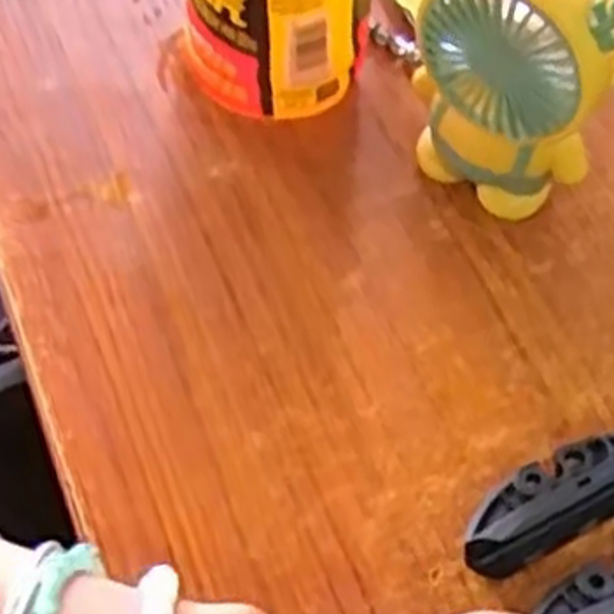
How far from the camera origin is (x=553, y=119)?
362 millimetres

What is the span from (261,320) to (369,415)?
50mm

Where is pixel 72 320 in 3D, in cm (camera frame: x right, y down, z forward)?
(-7.8, 0.4, 38.4)

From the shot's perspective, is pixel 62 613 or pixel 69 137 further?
pixel 69 137

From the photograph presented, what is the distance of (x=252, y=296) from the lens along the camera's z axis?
0.39m

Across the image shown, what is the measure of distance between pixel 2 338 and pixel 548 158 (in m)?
0.41

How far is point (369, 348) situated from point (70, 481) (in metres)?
0.10

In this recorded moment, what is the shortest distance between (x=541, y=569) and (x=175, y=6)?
0.28 meters

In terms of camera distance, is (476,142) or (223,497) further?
(476,142)

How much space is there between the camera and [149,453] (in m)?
0.36

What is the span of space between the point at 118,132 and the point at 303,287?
0.317ft

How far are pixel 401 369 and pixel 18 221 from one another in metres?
0.14

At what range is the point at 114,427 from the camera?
0.36m

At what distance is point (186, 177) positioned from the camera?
417 millimetres

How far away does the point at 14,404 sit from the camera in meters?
0.69

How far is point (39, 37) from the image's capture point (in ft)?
1.49

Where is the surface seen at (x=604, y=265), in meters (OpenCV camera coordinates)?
(0.111, -0.016, 0.415)

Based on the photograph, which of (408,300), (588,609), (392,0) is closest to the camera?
(588,609)

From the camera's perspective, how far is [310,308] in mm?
394

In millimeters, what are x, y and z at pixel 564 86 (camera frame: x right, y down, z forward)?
(82, -70, 350)

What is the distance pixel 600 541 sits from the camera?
35.5 centimetres

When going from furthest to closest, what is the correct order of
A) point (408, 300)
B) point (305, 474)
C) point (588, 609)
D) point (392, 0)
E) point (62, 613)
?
point (392, 0), point (408, 300), point (305, 474), point (588, 609), point (62, 613)

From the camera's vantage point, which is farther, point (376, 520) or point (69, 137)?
point (69, 137)
